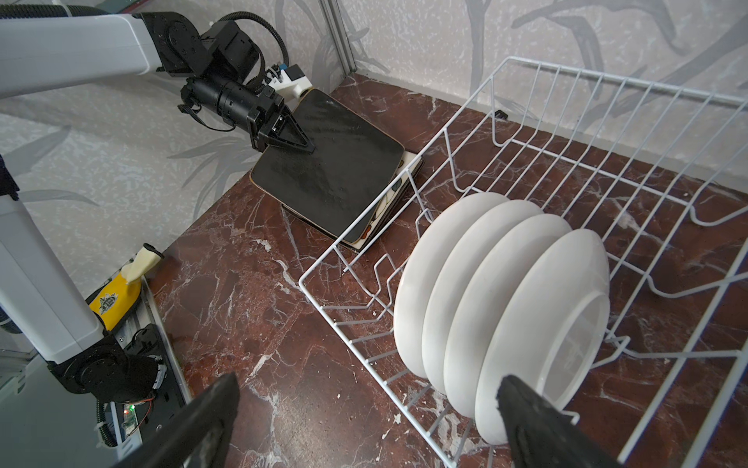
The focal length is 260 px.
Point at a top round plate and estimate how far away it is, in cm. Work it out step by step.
Location: (520, 247)
Edges: (447, 395), (542, 214)
Span in pixels = √((542 - 447)² + (395 - 214)²) = 204 px
Actual span ≈ 16.5 cm
Depth = focal length · actual span / span in pixels = 260 · 16.5 / 204 = 21.0 cm
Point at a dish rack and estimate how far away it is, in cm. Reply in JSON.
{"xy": [632, 190], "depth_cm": 37.2}
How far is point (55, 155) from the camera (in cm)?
47.3
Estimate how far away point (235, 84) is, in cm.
41.1
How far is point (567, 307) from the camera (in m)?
0.196
